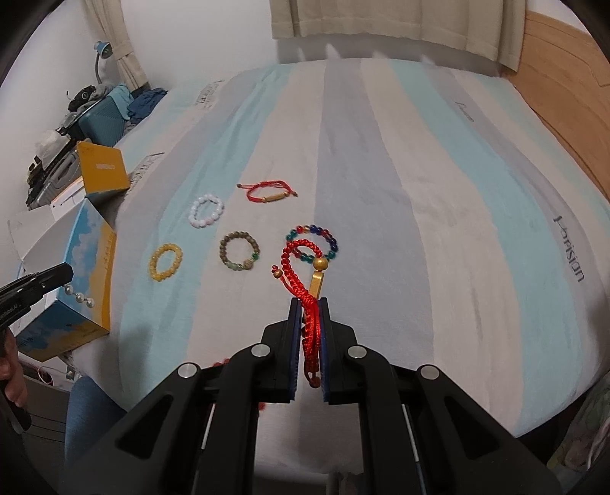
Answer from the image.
Operator: how far away is the point at (278, 429) from the camera in this shot
Answer in centimeters.
Robot: The depth at the point at (278, 429) is 18.9 cm.
Operator: how far away is the point at (392, 281) from the camera in this shot
Answer in centimeters.
Robot: The depth at the point at (392, 281) is 26.9 cm.
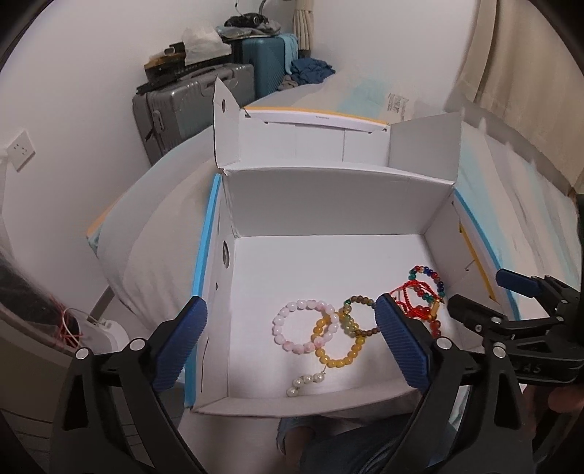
Operator: how far away is the point at (244, 111) from the camera in this shot
Answer in centimeters.
Robot: The depth at the point at (244, 111) is 40.5 cm.
Operator: how far away is the point at (110, 291) from the camera in this shot
Answer in centimeters.
Robot: The depth at the point at (110, 291) is 75.6 cm.
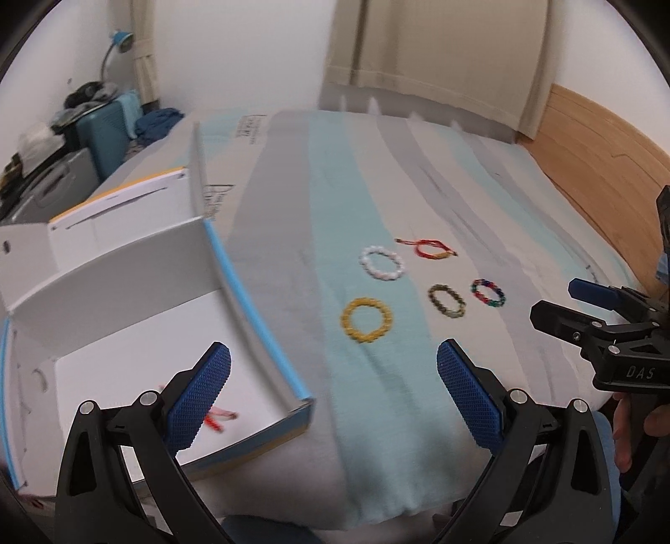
Operator: how far away is the point at (343, 170) from the camera in this shot
Answer in centimeters.
Robot: The depth at the point at (343, 170) is 65.8 cm.
Operator: how far away is the point at (451, 168) from the camera in this shot
Answer in centimeters.
Robot: The depth at the point at (451, 168) is 79.1 cm.
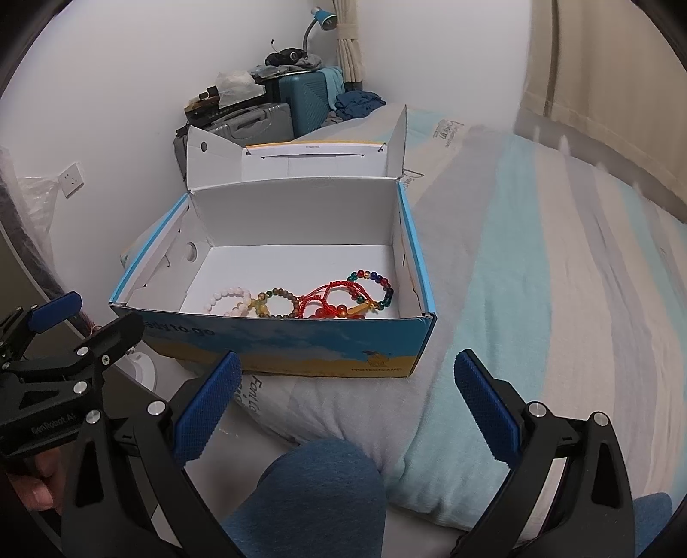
Operator: how far away is the point at (420, 406) from the camera in this shot
Answer in centimeters.
Robot: The depth at the point at (420, 406) is 25.2 cm.
Operator: how far away is the point at (260, 308) from the camera in this shot
Answer in centimeters.
Robot: The depth at the point at (260, 308) is 33.0 cm.
